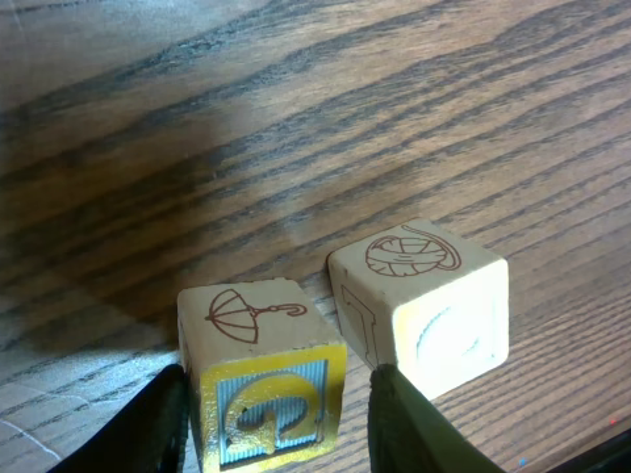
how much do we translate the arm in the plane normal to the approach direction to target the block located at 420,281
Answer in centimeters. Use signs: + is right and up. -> +3.2, +2.4
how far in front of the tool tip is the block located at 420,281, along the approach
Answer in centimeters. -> 0.7
